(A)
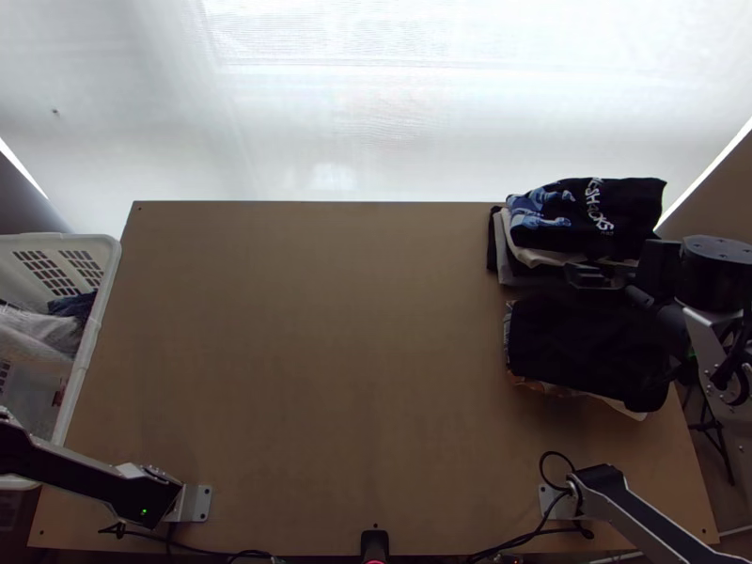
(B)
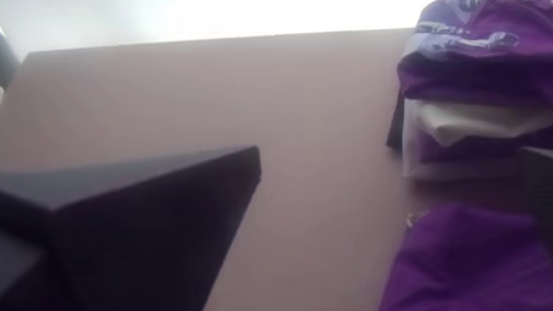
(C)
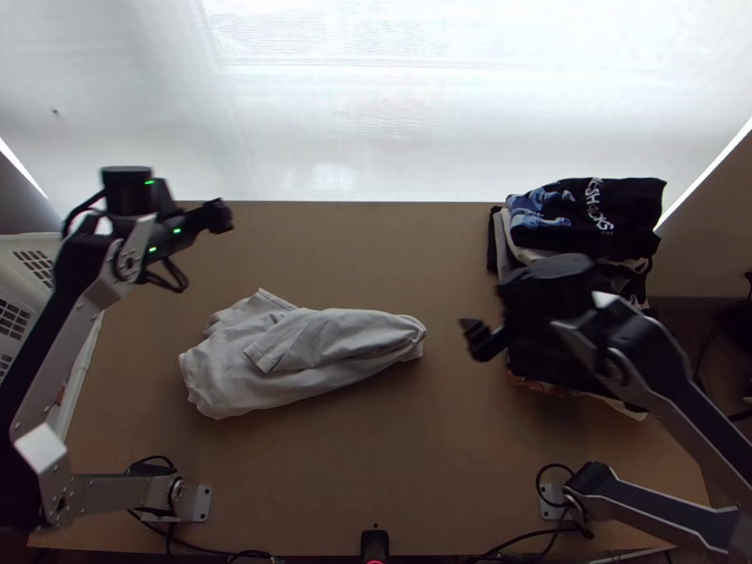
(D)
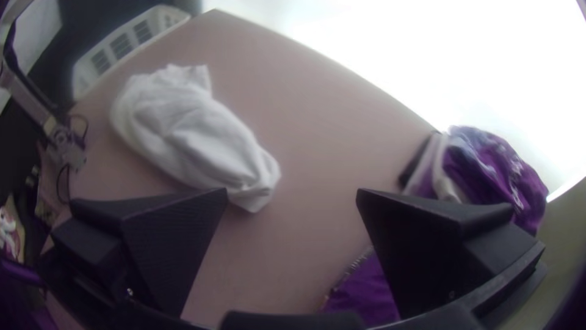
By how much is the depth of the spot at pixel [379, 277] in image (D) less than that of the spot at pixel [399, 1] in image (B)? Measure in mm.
453 mm
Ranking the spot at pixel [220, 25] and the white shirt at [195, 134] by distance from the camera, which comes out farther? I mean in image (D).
the spot at pixel [220, 25]
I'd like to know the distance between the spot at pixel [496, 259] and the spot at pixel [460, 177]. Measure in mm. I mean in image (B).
128 mm
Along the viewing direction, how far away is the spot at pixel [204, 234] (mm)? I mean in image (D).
81 mm
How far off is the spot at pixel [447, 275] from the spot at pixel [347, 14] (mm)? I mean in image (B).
533 mm
